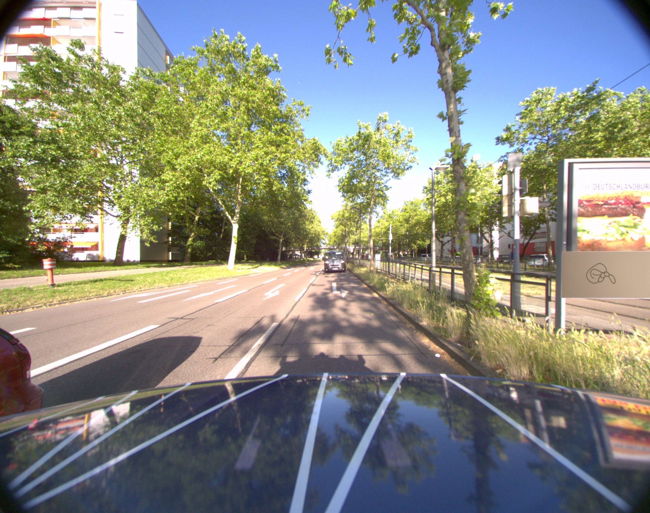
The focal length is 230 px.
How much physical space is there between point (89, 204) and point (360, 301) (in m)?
21.7

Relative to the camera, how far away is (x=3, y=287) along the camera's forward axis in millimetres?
10244

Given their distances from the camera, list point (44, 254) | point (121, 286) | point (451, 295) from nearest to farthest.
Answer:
point (451, 295)
point (121, 286)
point (44, 254)

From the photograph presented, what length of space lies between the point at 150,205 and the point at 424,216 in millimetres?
37570

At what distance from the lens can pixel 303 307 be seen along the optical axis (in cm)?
774

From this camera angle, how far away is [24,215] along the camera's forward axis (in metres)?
14.2

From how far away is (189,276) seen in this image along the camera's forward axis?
1670 cm

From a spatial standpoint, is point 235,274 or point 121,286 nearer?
point 121,286

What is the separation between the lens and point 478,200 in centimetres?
424

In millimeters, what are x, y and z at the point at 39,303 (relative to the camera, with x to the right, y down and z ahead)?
(-10268, 1595, 8168)

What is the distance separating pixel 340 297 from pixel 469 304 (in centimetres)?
558

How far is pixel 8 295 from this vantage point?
861cm

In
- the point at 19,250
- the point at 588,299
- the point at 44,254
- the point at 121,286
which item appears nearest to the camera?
the point at 588,299

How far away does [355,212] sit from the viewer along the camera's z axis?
27187 millimetres

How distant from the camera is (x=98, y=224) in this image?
34.0 metres

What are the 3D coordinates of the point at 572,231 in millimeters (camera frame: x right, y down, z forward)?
(3441, -391, 3188)

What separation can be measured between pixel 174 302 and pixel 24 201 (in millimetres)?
14839

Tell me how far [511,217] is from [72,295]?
15.6 metres

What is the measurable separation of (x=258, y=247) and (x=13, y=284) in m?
46.4

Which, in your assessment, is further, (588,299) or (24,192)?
(24,192)

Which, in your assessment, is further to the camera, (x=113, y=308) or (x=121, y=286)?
(x=121, y=286)

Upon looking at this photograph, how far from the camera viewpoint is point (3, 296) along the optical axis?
841 centimetres

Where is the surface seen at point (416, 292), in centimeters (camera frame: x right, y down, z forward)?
(307, 115, 780)
